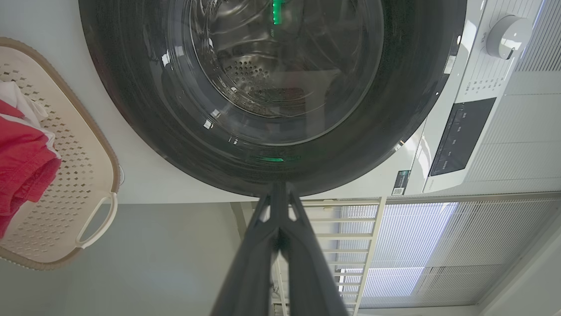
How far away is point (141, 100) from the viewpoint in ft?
1.14

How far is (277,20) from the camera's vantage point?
348mm

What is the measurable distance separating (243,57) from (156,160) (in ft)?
0.81

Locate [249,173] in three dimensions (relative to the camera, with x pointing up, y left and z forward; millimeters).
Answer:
(-26, 54, 421)

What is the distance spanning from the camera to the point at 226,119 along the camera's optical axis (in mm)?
410

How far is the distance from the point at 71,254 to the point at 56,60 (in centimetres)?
29.9

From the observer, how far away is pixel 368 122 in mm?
379

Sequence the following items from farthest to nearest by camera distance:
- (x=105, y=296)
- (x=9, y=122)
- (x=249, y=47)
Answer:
1. (x=105, y=296)
2. (x=249, y=47)
3. (x=9, y=122)

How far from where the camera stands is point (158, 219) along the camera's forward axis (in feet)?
2.62

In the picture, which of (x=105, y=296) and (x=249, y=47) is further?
(x=105, y=296)

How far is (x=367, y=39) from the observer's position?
338 mm

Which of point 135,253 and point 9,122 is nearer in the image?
point 9,122

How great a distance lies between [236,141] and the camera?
414 mm

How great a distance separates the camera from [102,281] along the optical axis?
558 mm

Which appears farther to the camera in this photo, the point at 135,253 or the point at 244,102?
the point at 135,253

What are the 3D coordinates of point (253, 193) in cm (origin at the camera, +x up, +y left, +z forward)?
(-6.1, 5.0, 43.8)

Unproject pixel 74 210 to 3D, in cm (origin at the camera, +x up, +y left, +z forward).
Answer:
(-8.8, 34.7, 40.1)

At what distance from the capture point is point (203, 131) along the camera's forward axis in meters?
0.39

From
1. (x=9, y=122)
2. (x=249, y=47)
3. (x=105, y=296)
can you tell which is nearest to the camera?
(x=9, y=122)

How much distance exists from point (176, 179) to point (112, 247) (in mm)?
302

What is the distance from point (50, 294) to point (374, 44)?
69.3 cm

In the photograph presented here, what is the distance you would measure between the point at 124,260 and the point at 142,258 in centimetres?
8.4

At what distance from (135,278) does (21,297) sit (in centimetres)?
32.5
